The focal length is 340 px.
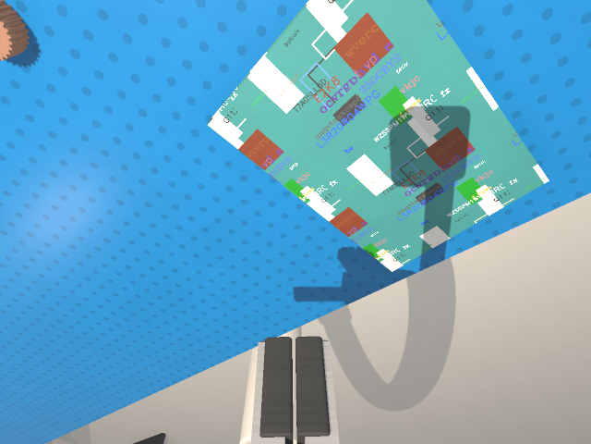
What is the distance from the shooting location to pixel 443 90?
0.590 feet

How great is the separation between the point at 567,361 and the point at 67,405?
79.65 inches

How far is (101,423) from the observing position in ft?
7.399

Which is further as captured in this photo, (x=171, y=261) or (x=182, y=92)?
(x=171, y=261)

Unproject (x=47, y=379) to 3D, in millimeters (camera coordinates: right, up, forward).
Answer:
(-308, -196, 424)

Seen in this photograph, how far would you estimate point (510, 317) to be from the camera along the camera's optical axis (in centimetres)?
141.7

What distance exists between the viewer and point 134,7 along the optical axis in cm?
16.7

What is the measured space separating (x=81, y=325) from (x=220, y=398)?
1877 millimetres

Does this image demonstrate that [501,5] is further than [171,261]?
No

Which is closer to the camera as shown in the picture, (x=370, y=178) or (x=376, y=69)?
(x=376, y=69)

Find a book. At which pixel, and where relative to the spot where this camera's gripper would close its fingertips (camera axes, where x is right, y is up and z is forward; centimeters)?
(379, 127), offset (4.8, 9.8, 7.0)

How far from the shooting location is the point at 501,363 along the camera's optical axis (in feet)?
5.433

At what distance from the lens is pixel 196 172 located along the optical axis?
22.7 cm

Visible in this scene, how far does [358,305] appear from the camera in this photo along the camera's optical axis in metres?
1.388

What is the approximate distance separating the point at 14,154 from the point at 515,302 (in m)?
1.586

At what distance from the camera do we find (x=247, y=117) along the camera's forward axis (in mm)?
192

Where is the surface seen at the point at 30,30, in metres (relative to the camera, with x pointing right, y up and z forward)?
(-0.136, 0.098, 0.174)

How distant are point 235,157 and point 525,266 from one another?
1338mm
